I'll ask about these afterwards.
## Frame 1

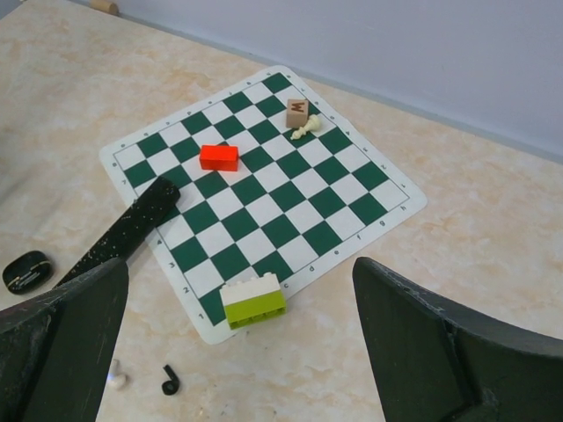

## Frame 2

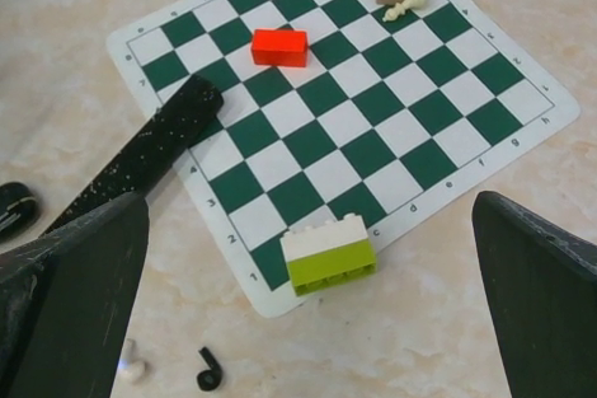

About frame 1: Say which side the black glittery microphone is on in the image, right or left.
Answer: left
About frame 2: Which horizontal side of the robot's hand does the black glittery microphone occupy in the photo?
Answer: left
